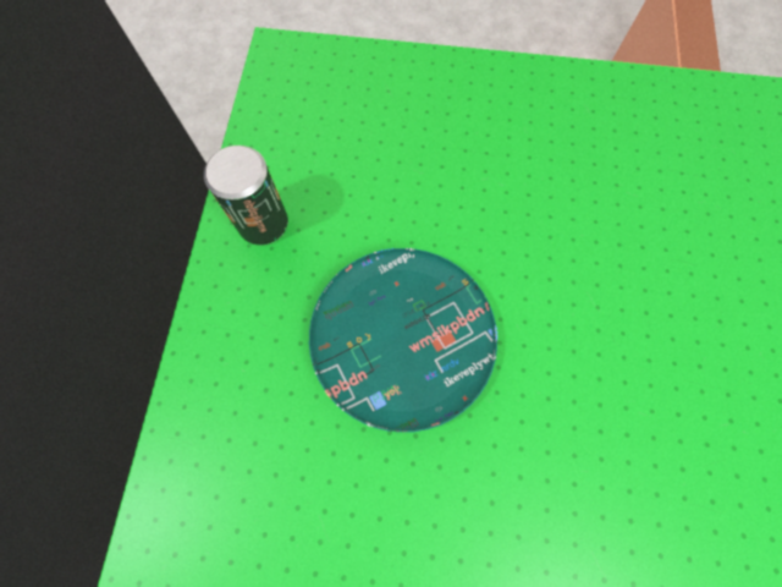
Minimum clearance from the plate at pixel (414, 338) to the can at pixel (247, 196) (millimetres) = 93mm
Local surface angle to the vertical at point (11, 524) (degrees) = 0 deg
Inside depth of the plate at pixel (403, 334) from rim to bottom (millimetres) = 15mm
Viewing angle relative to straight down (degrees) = 19 deg
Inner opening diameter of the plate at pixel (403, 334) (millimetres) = 214mm
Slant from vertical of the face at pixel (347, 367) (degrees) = 90 deg
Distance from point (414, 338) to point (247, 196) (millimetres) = 244mm
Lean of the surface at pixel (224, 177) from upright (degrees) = 90 deg
